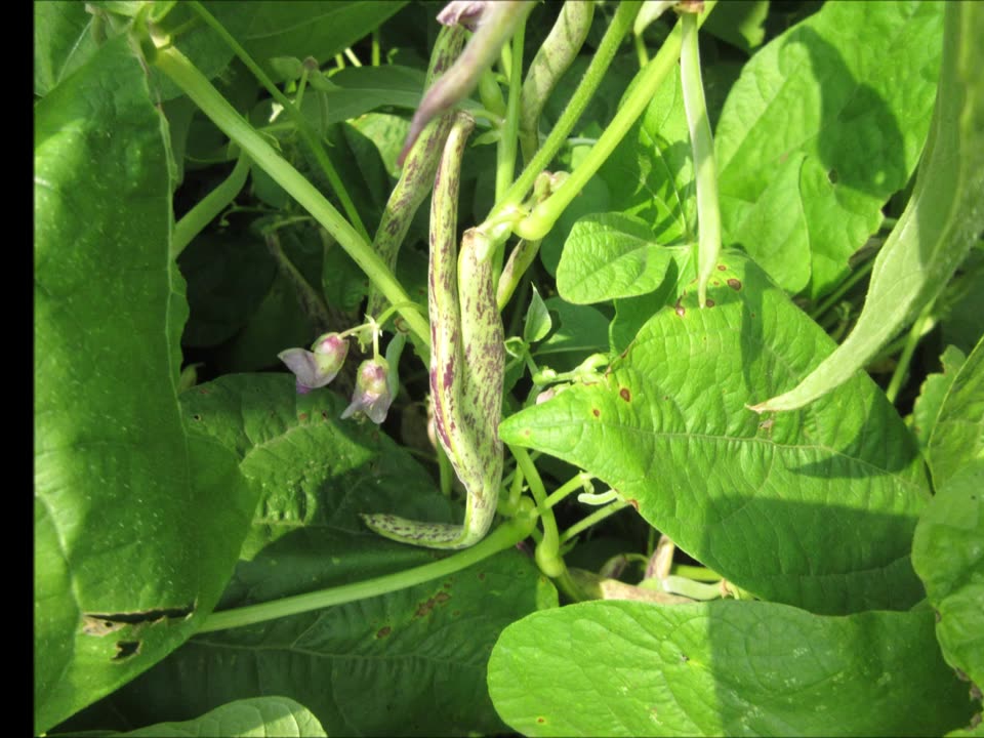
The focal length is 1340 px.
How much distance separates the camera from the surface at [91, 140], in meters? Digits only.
0.283
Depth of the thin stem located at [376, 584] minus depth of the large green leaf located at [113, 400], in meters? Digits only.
0.066
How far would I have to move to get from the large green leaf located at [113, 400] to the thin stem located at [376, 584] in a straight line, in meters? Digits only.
0.097
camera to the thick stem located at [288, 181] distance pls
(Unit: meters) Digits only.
0.311
